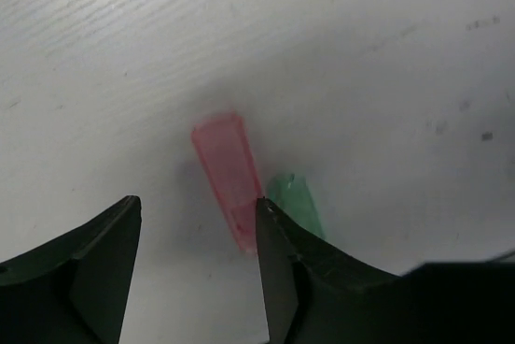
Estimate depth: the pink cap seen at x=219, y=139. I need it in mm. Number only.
195
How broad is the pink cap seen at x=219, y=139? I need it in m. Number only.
0.026
